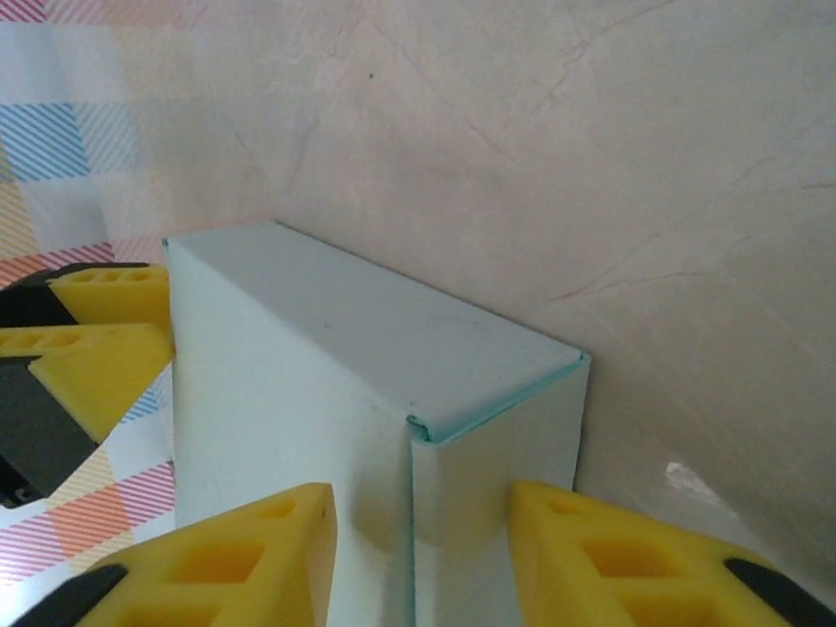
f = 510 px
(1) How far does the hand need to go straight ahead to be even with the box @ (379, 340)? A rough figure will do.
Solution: around 1in
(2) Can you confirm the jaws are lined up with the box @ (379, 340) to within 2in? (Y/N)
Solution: Y
